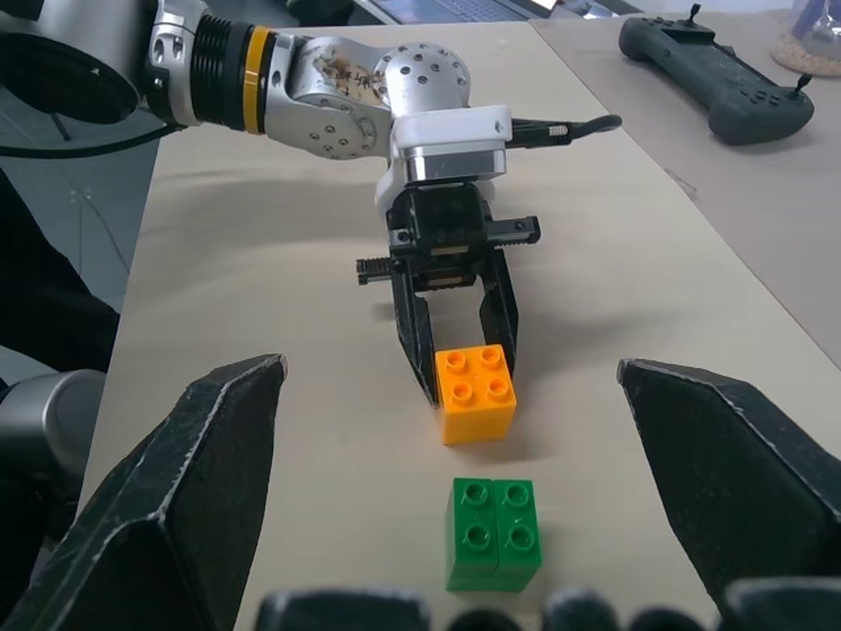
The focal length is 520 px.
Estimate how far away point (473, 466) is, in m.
0.233
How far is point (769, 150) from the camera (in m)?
0.436
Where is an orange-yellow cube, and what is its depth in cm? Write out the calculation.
Position in the image: (475, 380)
Edges: (471, 347), (481, 440)
Size in pixels = √((481 − 471)² + (440 − 347)²) = 94 px
True size ≈ 4.3 cm
Distance from the camera = focal length × true size ÷ size in pixels = 520 × 4.3 ÷ 94 = 23.8 cm
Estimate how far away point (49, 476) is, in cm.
35.1
